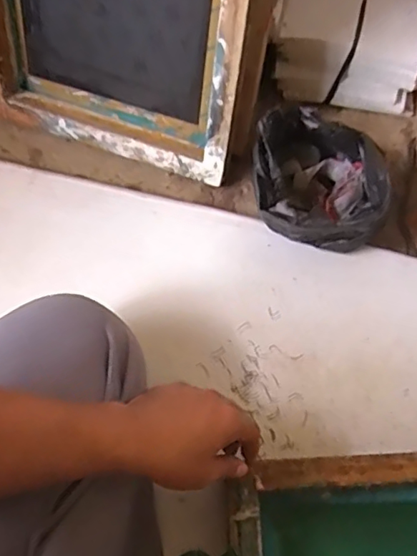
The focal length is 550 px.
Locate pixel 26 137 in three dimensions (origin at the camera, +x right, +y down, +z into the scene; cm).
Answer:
(-25.6, -19.8, 77.8)

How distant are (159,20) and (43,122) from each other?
0.704ft

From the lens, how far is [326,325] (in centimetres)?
61.5

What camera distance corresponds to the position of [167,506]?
1.875 feet

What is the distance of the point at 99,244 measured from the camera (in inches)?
26.39

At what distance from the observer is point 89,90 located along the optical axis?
739 millimetres

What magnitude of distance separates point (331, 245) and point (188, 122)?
248 mm

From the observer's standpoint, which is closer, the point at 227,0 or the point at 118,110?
the point at 227,0

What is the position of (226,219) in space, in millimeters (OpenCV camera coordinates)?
(23, -73, 681)

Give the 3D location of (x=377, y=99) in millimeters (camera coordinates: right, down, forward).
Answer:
(234, -247, 751)

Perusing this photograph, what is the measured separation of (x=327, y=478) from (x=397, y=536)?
0.10 meters

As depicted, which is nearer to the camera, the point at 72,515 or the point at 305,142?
the point at 72,515

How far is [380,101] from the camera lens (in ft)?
2.46

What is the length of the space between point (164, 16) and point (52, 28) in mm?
163

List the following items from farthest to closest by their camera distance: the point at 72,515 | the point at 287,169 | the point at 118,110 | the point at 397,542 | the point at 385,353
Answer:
the point at 118,110
the point at 287,169
the point at 385,353
the point at 397,542
the point at 72,515

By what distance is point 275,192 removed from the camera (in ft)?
2.05

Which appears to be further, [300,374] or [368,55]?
[368,55]

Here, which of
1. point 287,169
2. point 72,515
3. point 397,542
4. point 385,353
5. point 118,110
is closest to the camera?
point 72,515

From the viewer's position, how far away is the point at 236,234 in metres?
0.67

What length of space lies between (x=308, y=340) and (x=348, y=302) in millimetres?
65

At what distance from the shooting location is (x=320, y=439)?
0.58m

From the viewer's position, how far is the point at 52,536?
44.6cm

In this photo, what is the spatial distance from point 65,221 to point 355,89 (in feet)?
1.42
